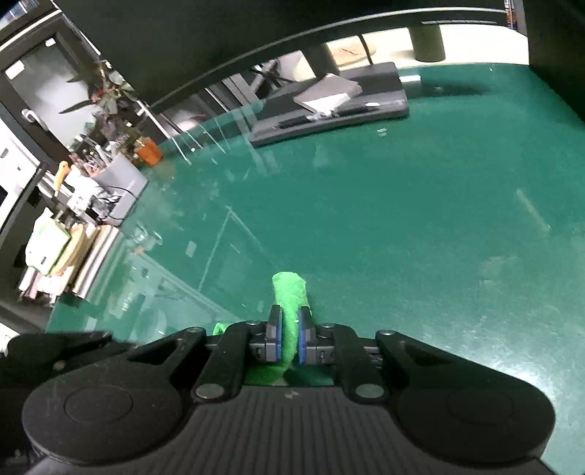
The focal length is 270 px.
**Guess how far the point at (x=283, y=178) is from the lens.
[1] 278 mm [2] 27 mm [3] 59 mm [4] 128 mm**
[1]

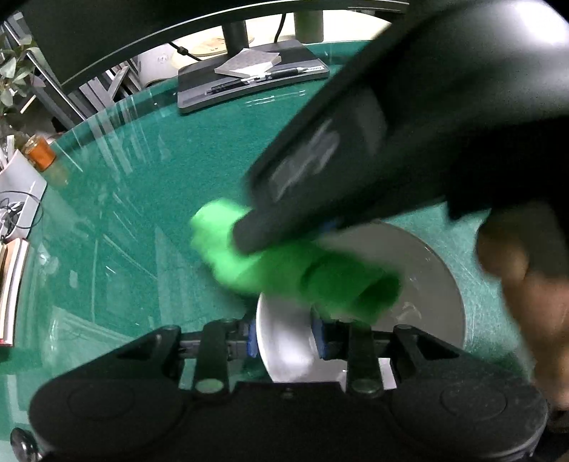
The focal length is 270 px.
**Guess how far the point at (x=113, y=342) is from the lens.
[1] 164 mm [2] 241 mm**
[1]

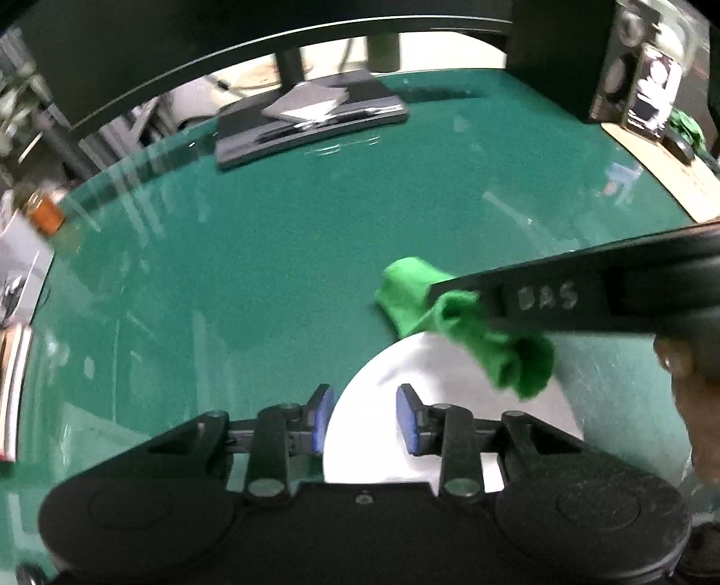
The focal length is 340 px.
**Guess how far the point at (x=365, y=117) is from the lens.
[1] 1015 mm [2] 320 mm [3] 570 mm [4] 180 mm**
[2]

